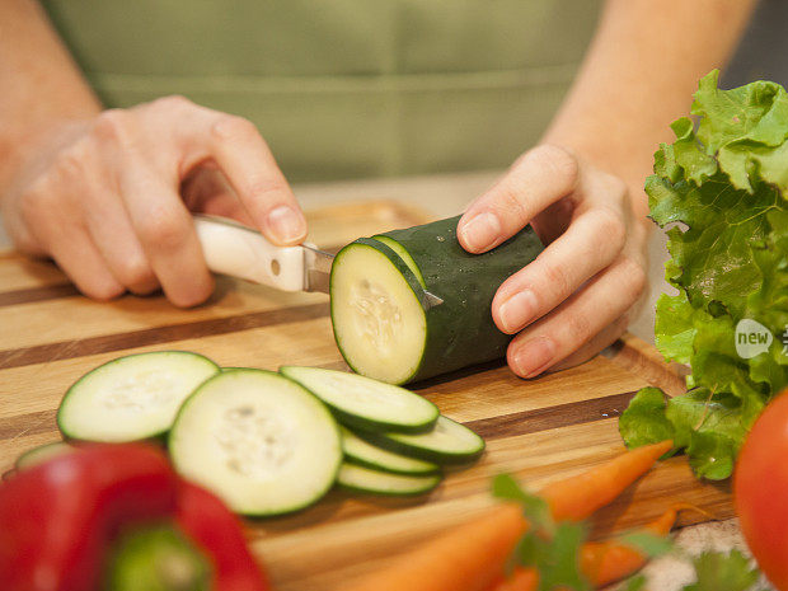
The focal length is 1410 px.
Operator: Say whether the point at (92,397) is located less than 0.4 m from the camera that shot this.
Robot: no
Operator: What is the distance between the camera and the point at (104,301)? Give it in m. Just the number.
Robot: 0.643
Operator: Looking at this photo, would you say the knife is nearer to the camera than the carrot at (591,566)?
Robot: no
